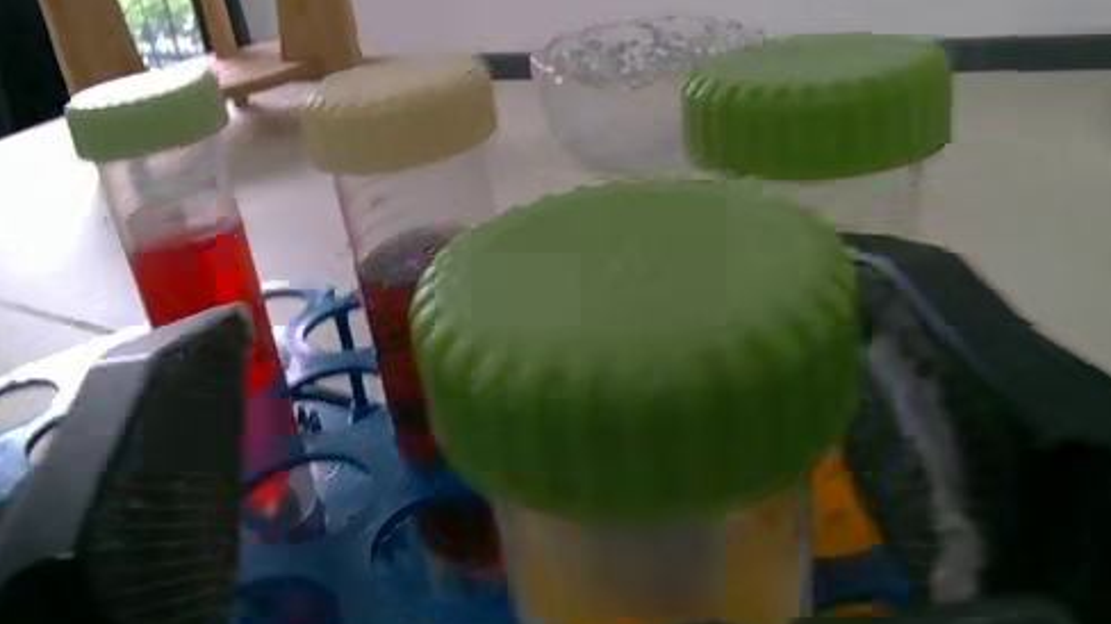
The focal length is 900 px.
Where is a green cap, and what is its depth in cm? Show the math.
Position in the image: (640, 347)
Endpoints: (421, 376), (858, 325)
Size in the image = √((858 − 421)² + (376 − 325)²) = 440 px
True size ≈ 3.4 cm
Distance = focal length × true size ÷ size in the image = 900 × 3.4 ÷ 440 = 7.0 cm
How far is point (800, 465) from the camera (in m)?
0.065
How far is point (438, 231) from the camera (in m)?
0.160
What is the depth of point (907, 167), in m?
0.116
